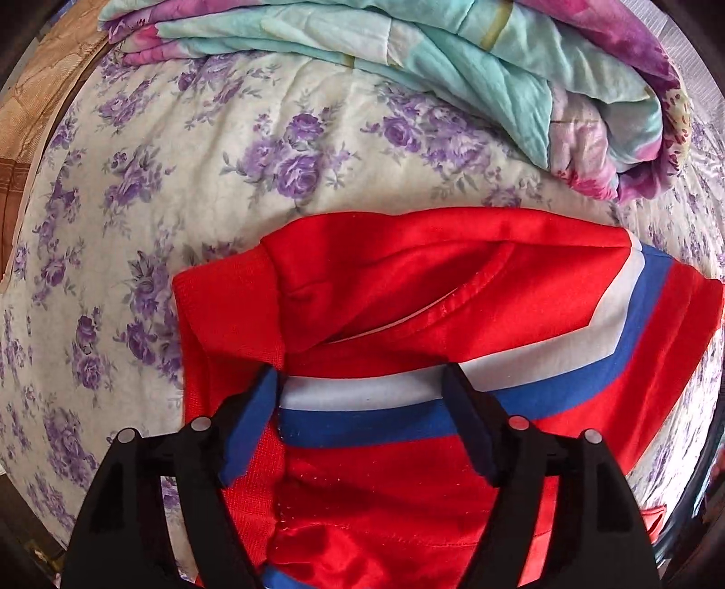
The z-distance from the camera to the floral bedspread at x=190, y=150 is 103 mm.
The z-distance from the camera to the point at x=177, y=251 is 100 mm.
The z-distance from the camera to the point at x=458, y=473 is 95 mm.
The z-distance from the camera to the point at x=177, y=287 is 89 mm.
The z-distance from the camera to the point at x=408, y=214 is 97 mm.
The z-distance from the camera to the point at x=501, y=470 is 55 mm.
